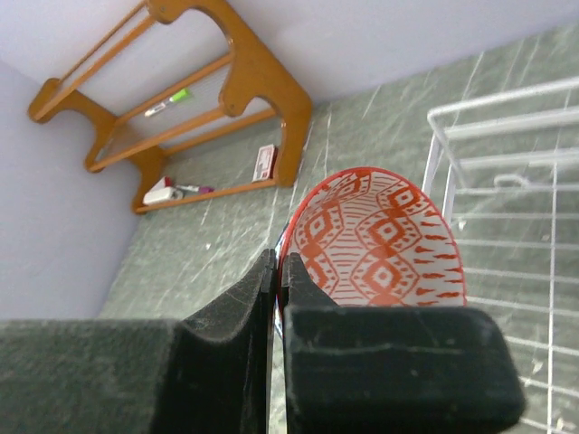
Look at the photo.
Measure the straight-line distance from point (148, 224) to point (478, 304).
A: 175 mm B: 736 mm C: 282 mm D: 456 mm
B
If I'm looking through this camera, how far away is point (242, 34)?
A: 1131 mm B: 521 mm
B
Can you tell if point (533, 396) is closer to the camera than point (396, 253)?
A: No B: Yes
A
in the picture how much farther away point (282, 15) is than point (33, 351)
A: 314 mm B: 1047 mm C: 701 mm D: 469 mm
D
i need the depth for point (148, 224)
A: 476 mm B: 1511 mm C: 2694 mm D: 848 mm
D
what is distance of point (478, 304) to the camera
A: 338 mm B: 926 mm C: 204 mm D: 559 mm
A
Measure how far point (242, 34) and point (396, 253) are from each other.
A: 776 mm B: 448 mm
B
